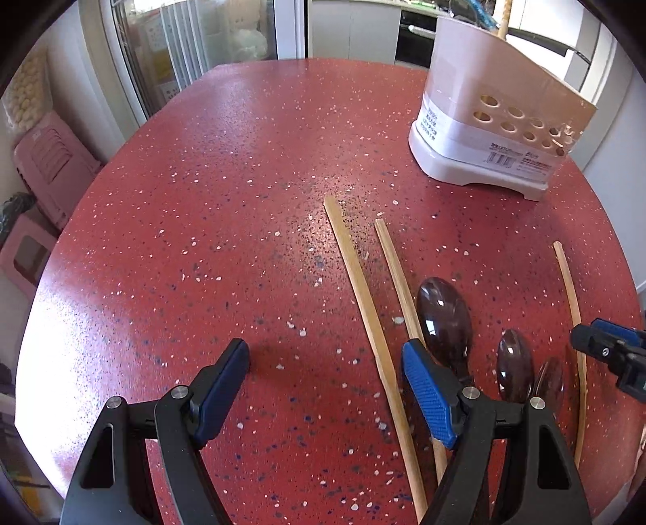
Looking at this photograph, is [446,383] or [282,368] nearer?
[446,383]

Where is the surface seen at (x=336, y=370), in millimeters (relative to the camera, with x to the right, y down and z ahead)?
(5, 46, 115)

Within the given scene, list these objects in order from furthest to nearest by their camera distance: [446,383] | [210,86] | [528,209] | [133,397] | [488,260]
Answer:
[210,86] > [528,209] > [488,260] > [133,397] > [446,383]

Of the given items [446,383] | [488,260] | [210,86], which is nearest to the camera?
[446,383]

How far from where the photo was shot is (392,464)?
0.092 m

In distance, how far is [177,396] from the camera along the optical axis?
6.5cm

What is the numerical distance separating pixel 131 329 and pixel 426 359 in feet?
0.550

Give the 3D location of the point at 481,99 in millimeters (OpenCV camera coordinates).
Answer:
(101, -115, 108)

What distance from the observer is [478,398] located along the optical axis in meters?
0.065

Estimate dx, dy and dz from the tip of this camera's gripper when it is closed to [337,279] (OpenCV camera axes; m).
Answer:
(0.007, -0.033, 0.007)

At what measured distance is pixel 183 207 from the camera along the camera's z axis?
0.164m

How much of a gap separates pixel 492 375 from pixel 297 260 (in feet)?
0.435

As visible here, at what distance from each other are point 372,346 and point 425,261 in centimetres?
6.2

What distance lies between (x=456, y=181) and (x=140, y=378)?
26.4cm

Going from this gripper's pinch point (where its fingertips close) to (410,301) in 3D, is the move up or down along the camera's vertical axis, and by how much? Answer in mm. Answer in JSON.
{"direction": "up", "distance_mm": 21}

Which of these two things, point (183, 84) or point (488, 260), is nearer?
point (488, 260)

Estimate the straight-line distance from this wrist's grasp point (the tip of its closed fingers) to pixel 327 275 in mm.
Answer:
36

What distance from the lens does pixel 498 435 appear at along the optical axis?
5.6 cm

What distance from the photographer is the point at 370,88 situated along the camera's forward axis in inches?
10.63

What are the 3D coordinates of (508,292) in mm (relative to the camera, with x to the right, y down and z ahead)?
(121, 11, 133)

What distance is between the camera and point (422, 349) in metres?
0.102

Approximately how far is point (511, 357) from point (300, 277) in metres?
0.135

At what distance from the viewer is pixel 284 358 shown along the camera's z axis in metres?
0.118

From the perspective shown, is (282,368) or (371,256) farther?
(371,256)

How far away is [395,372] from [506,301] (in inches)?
3.57

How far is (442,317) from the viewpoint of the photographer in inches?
4.89

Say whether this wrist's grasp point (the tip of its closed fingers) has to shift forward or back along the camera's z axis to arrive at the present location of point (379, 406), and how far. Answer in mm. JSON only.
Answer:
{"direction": "back", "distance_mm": 24}
